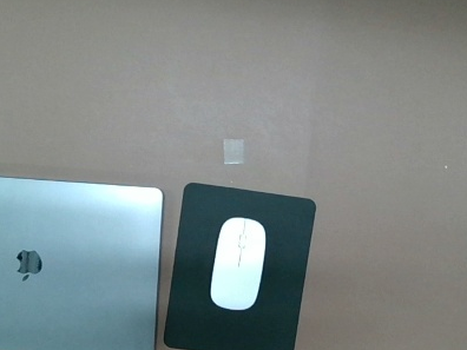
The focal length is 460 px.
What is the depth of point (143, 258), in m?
0.549
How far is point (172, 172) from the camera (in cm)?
55.5
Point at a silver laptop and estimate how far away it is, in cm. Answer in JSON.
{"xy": [30, 268], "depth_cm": 54.3}
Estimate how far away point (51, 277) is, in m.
0.544
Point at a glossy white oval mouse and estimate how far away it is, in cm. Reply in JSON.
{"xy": [237, 263], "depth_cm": 56.4}
